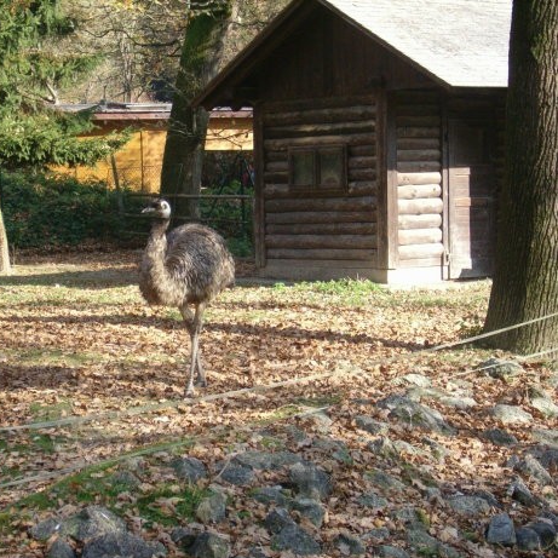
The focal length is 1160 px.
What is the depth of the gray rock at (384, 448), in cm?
945.3
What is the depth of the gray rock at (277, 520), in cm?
784.4
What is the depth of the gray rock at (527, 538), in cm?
859.4
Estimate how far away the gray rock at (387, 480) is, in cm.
892.2
